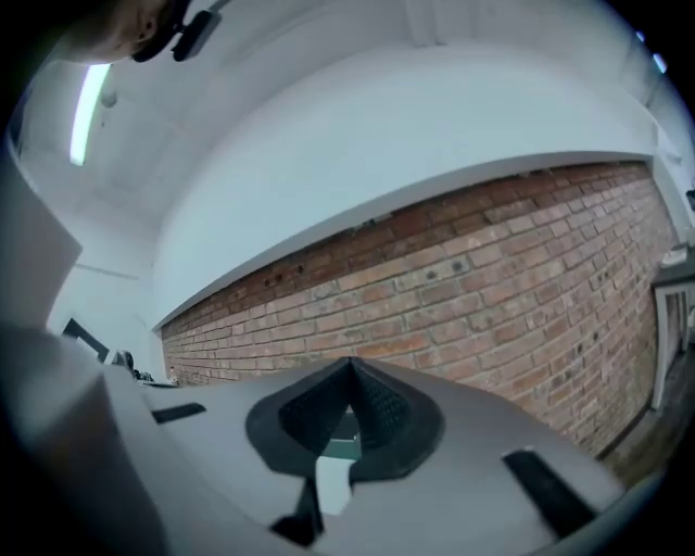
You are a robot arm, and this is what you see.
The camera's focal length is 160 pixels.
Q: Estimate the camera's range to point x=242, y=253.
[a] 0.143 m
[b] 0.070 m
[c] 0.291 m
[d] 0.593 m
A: d
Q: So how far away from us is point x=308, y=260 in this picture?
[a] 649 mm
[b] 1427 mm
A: a
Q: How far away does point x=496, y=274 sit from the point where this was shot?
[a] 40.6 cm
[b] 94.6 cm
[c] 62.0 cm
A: a
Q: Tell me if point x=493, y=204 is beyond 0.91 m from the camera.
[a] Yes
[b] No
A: b
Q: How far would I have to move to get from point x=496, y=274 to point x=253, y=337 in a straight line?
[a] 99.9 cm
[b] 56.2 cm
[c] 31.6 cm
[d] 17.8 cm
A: a
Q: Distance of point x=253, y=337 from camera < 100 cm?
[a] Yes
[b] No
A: a
